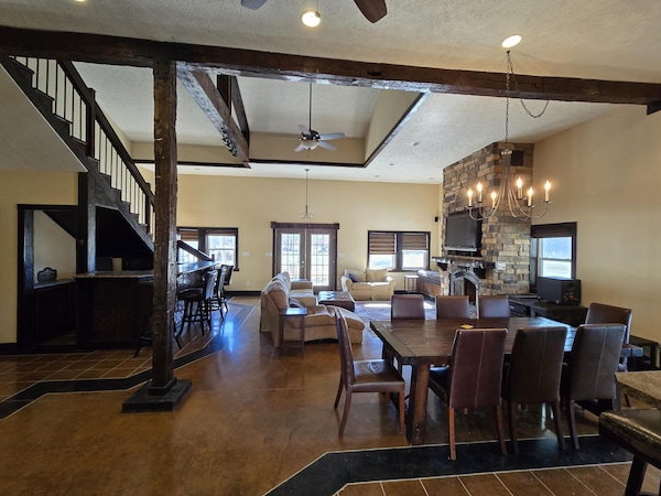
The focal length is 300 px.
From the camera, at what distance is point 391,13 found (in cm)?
239

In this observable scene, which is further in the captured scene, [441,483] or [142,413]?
[142,413]

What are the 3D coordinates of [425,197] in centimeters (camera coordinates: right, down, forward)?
(296, -156, 922)

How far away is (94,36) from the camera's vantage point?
2.73m

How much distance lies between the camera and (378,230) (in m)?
9.04

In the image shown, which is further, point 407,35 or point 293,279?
point 293,279

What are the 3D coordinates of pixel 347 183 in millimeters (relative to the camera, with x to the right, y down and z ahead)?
(514, -1934, 8919)

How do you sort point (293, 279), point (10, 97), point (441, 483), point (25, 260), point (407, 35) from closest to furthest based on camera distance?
point (441, 483)
point (407, 35)
point (10, 97)
point (25, 260)
point (293, 279)

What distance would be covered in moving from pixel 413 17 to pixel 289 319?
378 centimetres

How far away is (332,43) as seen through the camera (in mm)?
2797

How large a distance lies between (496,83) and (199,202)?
7.59 meters

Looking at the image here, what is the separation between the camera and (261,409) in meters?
2.82

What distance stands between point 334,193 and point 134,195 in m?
4.97

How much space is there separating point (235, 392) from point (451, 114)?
4.46 metres

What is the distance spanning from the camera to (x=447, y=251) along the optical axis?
22.3 ft

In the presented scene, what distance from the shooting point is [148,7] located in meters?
2.38

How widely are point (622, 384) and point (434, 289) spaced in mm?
6891

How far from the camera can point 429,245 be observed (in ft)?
30.4

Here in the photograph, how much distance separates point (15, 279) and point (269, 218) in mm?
5376

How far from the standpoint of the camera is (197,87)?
135 inches

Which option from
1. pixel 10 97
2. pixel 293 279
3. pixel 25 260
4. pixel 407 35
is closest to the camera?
pixel 407 35

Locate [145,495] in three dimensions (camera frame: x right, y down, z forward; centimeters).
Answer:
(-114, 153, 186)

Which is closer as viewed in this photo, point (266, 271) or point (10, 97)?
point (10, 97)
